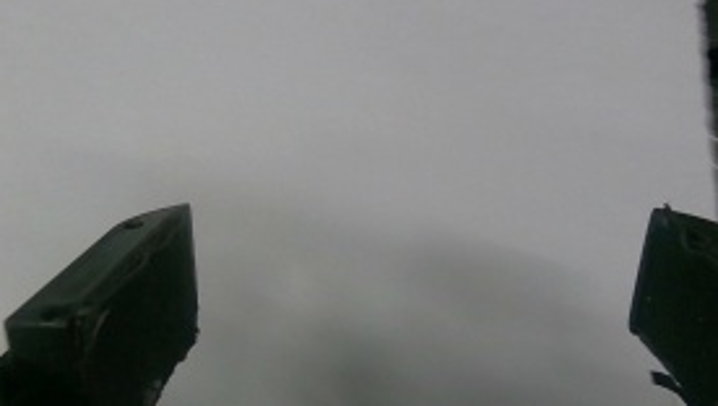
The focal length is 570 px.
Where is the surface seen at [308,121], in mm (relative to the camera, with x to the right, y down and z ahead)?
(-16, -25, 177)

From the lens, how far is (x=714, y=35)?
119.8 cm

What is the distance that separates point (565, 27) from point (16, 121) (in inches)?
7.50

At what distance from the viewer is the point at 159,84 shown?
0.18 meters

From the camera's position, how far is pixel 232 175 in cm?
16.2

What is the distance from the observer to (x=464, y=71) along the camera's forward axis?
0.645 feet

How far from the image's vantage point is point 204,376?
0.431ft

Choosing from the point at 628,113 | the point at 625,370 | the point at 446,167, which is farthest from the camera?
the point at 628,113

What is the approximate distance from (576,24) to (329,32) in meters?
0.10

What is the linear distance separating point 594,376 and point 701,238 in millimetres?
73

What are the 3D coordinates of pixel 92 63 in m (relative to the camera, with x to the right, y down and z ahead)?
(-0.085, -0.044, 0.180)

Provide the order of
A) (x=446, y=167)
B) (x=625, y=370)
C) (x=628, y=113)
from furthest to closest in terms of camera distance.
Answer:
1. (x=628, y=113)
2. (x=446, y=167)
3. (x=625, y=370)

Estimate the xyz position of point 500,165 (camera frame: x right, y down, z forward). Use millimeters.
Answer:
(44, -12, 175)

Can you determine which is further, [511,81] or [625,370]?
[511,81]

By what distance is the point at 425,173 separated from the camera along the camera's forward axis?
0.17m

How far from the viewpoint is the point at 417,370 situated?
13.8 cm

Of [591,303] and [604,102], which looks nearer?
[591,303]

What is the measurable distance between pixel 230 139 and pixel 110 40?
58mm

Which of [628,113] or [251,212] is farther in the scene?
[628,113]

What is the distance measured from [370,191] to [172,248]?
0.280ft

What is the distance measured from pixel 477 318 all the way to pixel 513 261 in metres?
0.02

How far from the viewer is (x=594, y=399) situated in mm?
139

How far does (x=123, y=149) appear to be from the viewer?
0.535 ft
